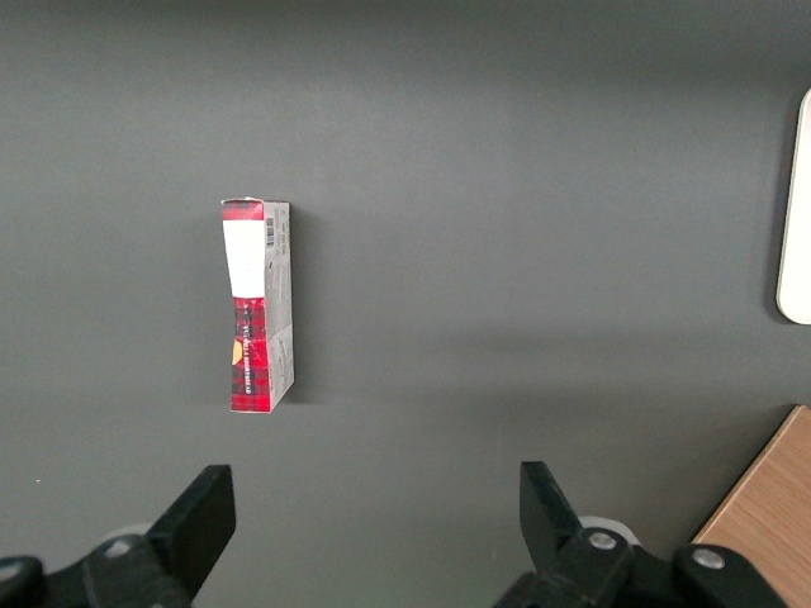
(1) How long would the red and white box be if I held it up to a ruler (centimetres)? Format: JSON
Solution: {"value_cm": 20.2}
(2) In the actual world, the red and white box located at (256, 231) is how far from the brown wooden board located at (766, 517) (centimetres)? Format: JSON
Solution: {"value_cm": 61.6}
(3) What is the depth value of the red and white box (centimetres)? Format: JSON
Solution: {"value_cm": 44.0}
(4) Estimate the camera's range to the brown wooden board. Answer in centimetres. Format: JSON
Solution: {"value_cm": 53.9}
